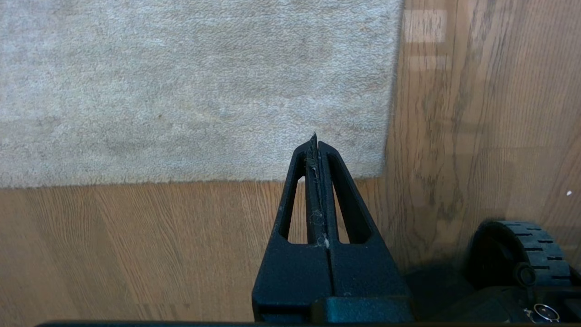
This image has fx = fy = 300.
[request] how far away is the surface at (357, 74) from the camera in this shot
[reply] 0.414 meters
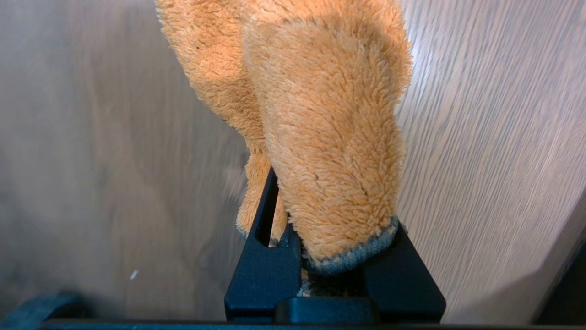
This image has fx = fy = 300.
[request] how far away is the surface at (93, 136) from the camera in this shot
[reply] 0.354 meters
